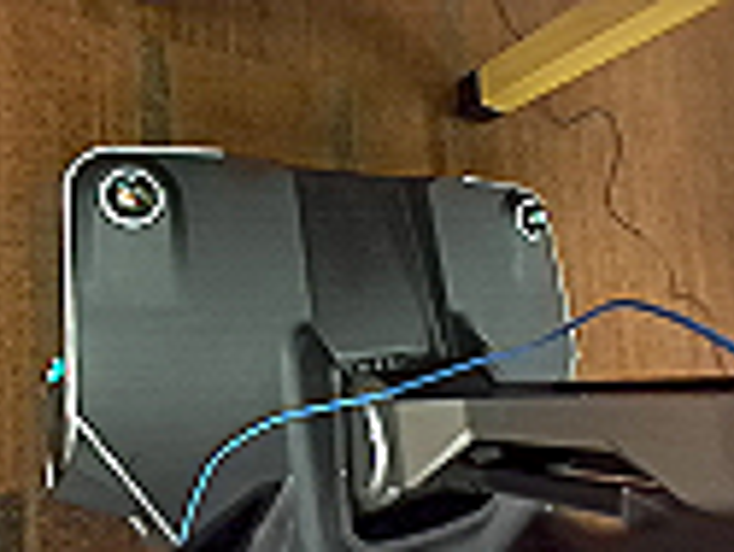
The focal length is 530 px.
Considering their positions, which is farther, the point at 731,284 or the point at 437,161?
the point at 731,284

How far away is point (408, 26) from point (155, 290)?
0.828 metres

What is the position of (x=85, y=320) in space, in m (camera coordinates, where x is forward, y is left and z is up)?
(0.466, 0.245, -0.038)

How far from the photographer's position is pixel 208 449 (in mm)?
487

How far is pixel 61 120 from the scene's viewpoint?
0.733 m

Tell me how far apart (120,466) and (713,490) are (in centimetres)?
42.9

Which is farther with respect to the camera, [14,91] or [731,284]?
[731,284]

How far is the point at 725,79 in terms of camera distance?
178.7 cm

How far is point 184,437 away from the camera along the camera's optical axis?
481 mm

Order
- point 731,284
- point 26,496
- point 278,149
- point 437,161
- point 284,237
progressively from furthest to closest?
point 731,284 > point 437,161 > point 278,149 > point 26,496 > point 284,237

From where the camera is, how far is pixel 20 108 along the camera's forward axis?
27.94 inches

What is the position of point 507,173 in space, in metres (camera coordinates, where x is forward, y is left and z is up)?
(1.195, -0.316, 0.231)

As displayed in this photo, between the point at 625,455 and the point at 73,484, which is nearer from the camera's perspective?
the point at 625,455

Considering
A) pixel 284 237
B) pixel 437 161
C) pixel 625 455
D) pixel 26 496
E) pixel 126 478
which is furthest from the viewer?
pixel 437 161

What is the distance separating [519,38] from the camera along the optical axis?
1.256m

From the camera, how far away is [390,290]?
2.126 ft

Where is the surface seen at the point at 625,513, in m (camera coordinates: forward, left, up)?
(0.314, -0.153, -0.141)

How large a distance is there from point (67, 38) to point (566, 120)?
1.086m

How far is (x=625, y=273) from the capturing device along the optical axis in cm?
139.8

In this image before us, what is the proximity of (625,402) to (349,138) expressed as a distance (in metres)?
0.772

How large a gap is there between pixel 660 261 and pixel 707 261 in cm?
25.6

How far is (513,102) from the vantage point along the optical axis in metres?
1.048

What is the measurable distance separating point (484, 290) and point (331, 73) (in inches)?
20.43
